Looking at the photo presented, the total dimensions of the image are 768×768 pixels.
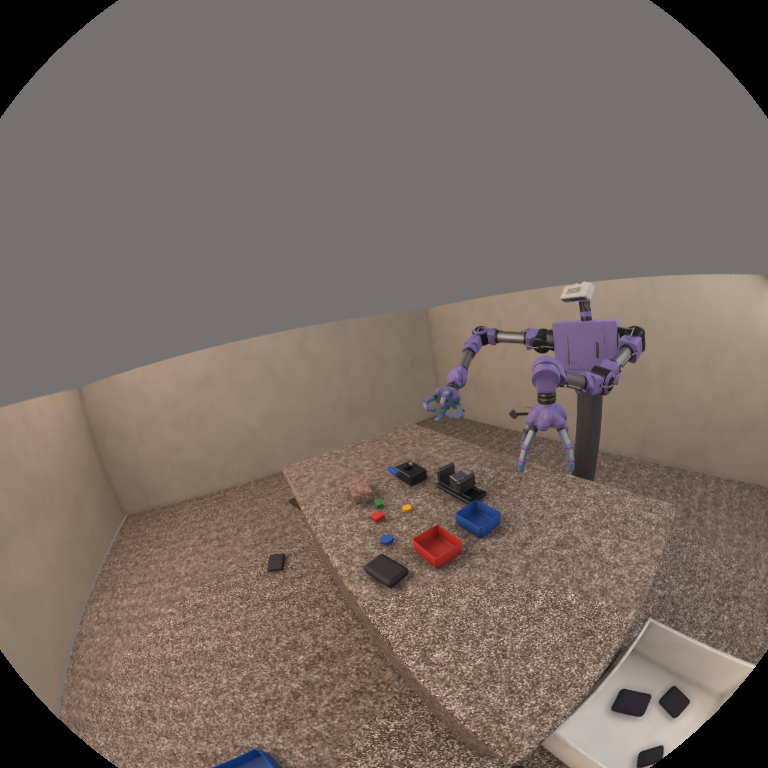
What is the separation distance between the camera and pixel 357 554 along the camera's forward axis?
2.781 feet

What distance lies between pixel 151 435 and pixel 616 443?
506.0 cm

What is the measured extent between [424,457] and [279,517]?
169.5 centimetres

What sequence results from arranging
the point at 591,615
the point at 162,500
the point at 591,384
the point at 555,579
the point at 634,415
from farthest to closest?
the point at 162,500 → the point at 634,415 → the point at 591,384 → the point at 555,579 → the point at 591,615

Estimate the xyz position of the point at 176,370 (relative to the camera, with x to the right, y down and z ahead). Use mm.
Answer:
(-2362, -154, 2600)

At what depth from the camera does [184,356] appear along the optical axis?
2.637 meters

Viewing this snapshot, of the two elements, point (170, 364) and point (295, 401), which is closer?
point (170, 364)

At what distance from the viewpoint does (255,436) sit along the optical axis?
3135 mm

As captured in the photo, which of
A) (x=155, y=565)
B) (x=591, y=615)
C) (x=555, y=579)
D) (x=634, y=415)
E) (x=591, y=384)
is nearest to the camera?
(x=591, y=615)

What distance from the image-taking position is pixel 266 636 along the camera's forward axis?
3.468 ft

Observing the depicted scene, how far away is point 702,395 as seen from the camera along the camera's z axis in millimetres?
1242

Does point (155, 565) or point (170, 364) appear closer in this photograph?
point (155, 565)

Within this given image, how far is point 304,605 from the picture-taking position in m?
1.318

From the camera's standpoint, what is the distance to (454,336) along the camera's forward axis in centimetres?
387.5

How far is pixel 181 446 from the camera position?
8.765ft

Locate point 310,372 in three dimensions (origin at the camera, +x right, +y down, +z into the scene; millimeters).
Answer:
(-915, -143, 3424)

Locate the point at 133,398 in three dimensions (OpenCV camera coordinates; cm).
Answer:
(-288.5, 16.7, 233.4)

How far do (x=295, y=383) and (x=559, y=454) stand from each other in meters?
3.127

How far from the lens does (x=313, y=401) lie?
11.400 feet

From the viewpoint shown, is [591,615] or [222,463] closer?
[591,615]

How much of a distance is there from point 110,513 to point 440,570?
370.0 cm

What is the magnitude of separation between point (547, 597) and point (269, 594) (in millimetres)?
1715

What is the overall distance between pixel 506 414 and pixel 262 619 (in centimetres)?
336.1
